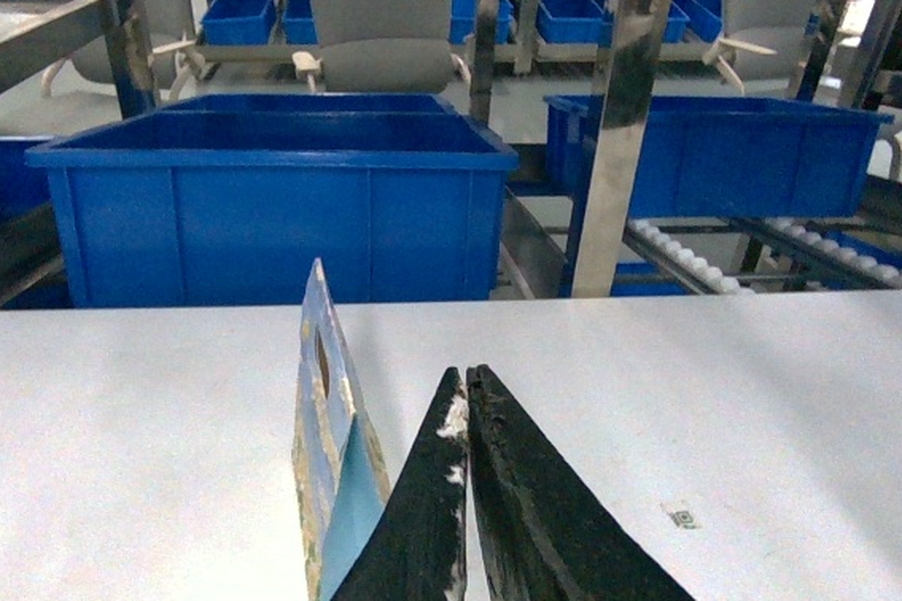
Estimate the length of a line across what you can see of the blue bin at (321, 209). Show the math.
Real size ≈ 42.8 cm
Endpoints: (54, 209), (501, 209)
Size in the image = 501 - 54 = 447 px
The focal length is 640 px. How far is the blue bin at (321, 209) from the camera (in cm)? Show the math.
Distance from the camera = focal length × real size / size in the image = 640 × 42.8 / 447 = 61.3 cm
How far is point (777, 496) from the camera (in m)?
0.40
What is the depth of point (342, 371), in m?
0.27
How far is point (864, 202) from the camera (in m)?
1.06
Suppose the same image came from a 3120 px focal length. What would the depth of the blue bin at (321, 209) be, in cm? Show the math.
Distance from the camera = focal length × real size / size in the image = 3120 × 42.8 / 447 = 298.7 cm
